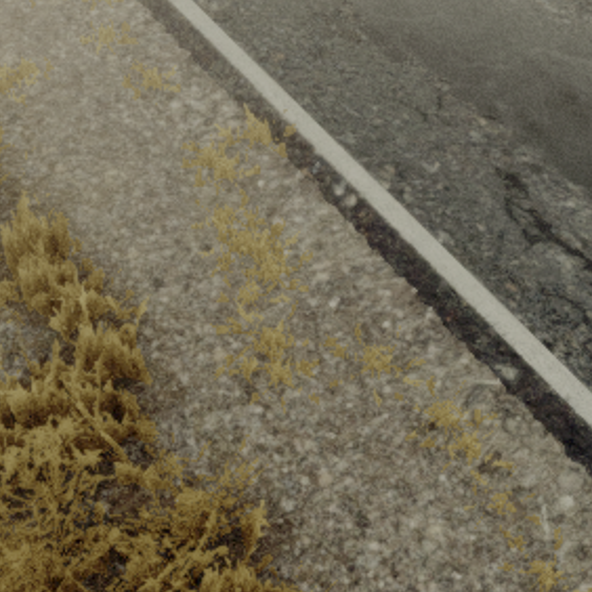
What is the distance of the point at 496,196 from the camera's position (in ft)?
16.1

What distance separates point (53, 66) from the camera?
5.74 meters

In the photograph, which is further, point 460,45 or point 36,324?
point 460,45

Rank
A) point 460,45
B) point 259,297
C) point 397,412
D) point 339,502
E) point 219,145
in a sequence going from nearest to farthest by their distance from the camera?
point 339,502 → point 397,412 → point 259,297 → point 219,145 → point 460,45

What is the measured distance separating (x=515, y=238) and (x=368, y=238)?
3.25ft

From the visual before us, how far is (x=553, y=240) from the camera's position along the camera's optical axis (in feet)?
15.4

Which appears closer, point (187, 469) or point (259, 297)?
point (187, 469)

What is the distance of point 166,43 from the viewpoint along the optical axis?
603 cm

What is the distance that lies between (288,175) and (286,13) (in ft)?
6.26

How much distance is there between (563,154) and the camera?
5245 millimetres

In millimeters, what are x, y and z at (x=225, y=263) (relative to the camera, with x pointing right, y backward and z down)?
(-472, -4506, -194)

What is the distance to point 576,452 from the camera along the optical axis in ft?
12.4

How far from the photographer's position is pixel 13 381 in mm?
3665

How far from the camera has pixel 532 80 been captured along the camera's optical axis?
580 centimetres

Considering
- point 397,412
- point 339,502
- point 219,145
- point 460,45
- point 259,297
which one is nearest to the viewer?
point 339,502

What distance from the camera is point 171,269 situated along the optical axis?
4.46 m

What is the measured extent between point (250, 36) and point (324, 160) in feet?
5.22

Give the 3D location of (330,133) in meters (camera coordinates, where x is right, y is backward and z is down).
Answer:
(0.25, -5.26, -1.19)

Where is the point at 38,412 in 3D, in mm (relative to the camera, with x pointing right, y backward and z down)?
(-1391, -3541, 640)

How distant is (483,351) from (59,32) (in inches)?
178

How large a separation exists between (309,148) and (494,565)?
3200mm

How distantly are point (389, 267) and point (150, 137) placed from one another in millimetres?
2134
